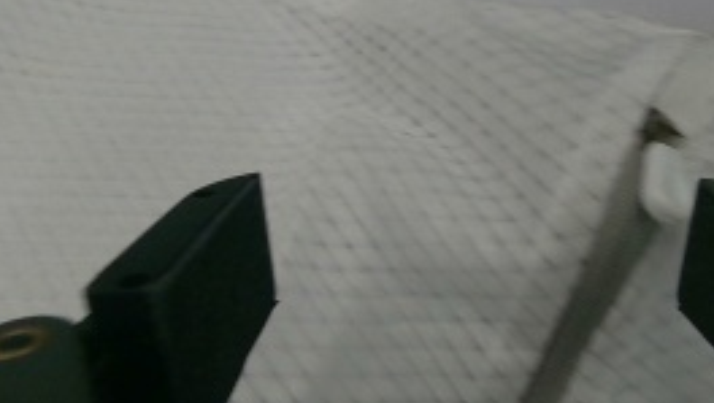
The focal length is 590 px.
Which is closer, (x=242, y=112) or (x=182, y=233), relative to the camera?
(x=182, y=233)

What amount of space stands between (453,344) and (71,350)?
10.4 centimetres

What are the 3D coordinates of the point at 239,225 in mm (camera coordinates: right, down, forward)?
(-18, 4, 96)

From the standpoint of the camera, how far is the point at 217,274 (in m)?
0.088

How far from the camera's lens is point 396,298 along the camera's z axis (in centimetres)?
16.0

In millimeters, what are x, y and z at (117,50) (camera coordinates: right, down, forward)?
(-84, -54, 224)

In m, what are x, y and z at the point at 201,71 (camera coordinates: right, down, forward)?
(-0.054, -0.045, 0.217)

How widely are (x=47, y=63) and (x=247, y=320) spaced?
16.9 centimetres

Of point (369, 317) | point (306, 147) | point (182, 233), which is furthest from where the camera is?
point (306, 147)

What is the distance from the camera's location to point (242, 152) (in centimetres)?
19.9

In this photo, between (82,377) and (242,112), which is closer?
(82,377)

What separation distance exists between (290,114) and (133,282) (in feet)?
0.439

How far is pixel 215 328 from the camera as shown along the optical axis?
0.285 ft

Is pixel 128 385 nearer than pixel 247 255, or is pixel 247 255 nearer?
pixel 128 385

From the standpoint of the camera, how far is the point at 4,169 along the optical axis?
0.656 ft

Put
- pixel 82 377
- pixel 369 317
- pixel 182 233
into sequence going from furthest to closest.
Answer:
pixel 369 317
pixel 182 233
pixel 82 377

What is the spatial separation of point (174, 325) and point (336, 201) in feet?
0.340

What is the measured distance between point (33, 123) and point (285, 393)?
0.420 feet

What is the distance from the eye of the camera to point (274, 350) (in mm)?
159

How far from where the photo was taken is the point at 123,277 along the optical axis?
7.7 cm

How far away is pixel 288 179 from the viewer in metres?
0.189

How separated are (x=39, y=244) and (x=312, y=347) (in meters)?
0.088

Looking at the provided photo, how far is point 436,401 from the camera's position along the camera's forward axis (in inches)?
5.87
